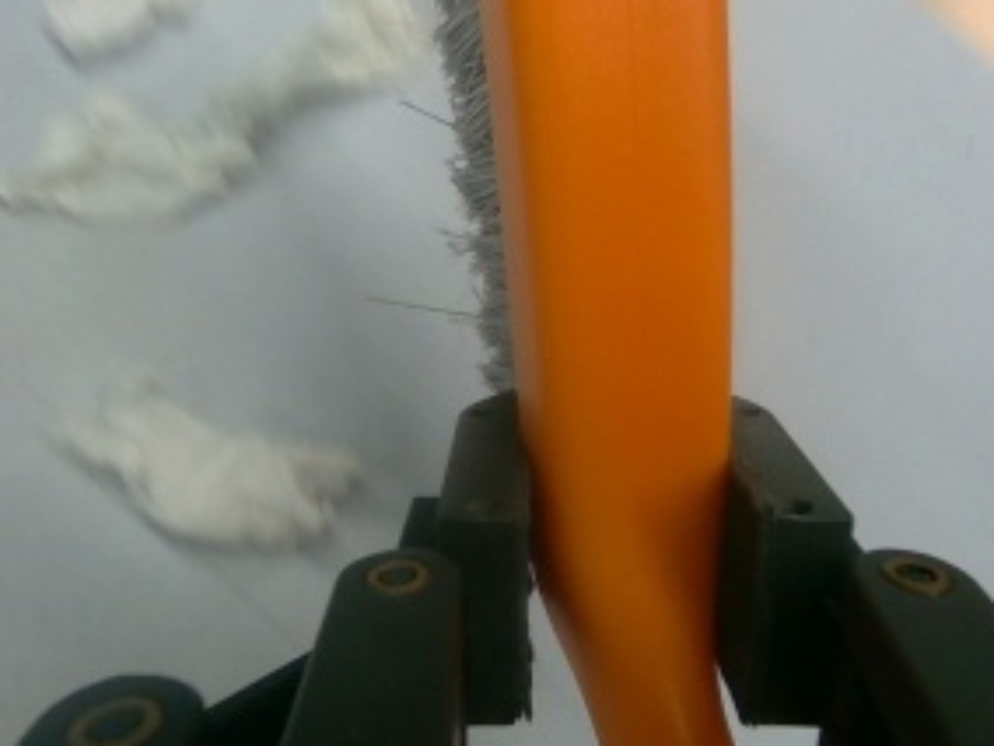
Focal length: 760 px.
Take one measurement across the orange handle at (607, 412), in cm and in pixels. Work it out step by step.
Actual size ≈ 2.3 cm
Edge pixels: (522, 416), (728, 408)
Apparent size = √((728 - 522)² + (416 - 408)²) = 206 px
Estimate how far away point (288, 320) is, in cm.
19.8
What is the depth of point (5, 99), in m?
0.198
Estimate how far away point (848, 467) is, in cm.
22.1
